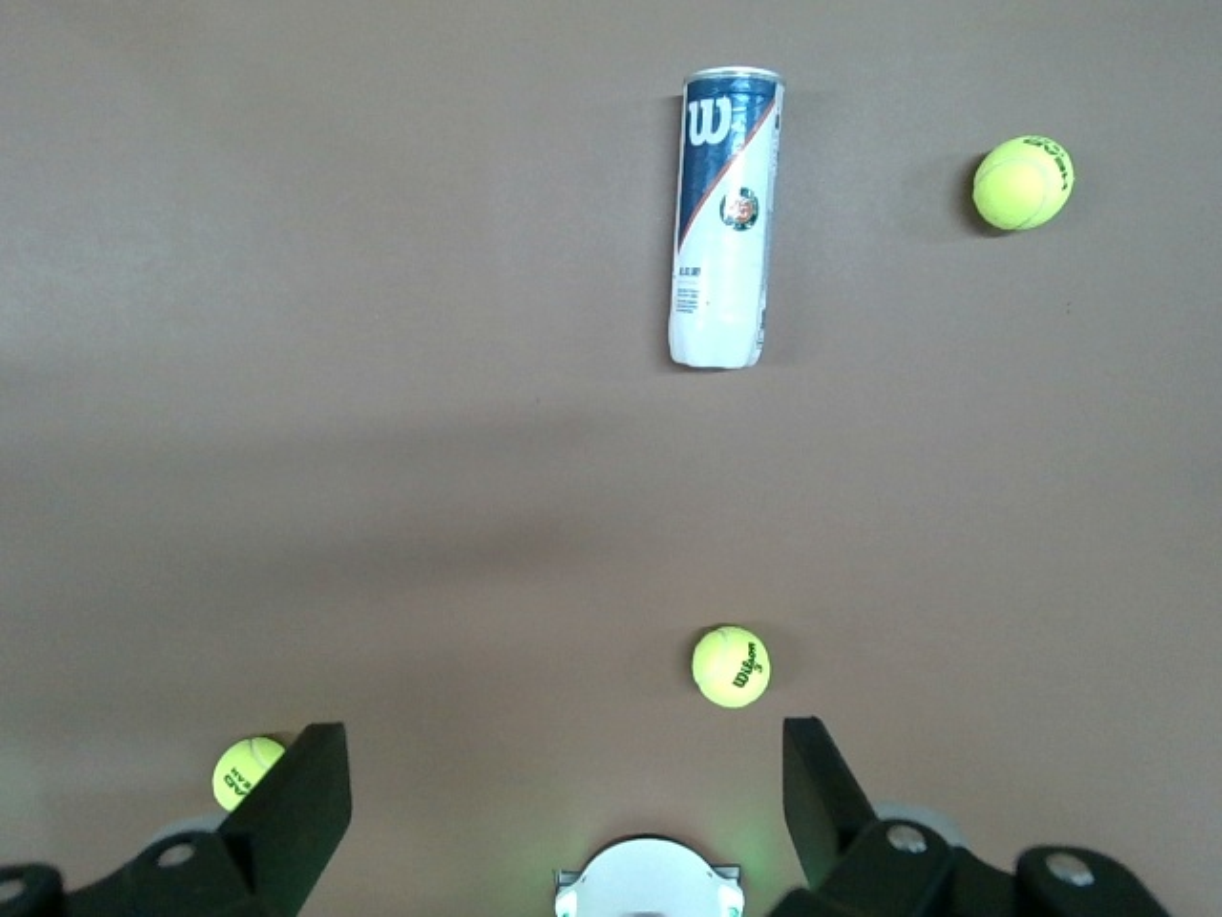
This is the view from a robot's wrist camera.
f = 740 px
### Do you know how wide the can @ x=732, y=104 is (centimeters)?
7.1

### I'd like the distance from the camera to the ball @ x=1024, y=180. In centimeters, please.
53.7

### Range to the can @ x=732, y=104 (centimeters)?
51.6

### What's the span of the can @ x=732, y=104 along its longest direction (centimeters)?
21.1

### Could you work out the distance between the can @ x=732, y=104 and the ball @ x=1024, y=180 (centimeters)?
22.4

